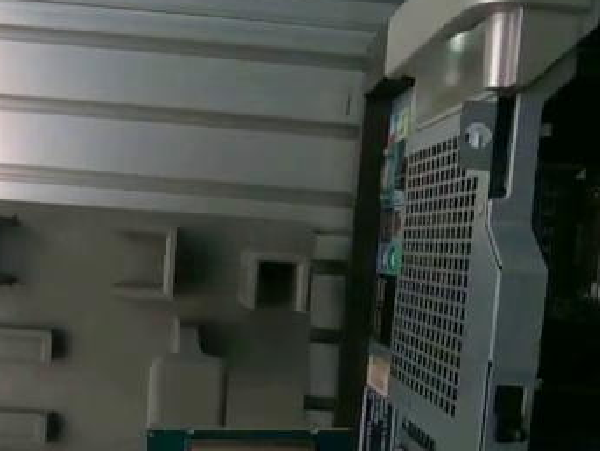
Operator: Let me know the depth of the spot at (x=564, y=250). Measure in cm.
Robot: 41 centimetres
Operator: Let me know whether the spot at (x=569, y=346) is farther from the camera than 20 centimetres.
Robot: yes
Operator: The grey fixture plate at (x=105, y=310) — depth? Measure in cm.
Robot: 38 centimetres
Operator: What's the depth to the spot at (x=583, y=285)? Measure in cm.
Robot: 41 centimetres
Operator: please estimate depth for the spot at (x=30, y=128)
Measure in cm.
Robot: 38 centimetres
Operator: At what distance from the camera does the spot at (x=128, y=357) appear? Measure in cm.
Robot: 38 centimetres
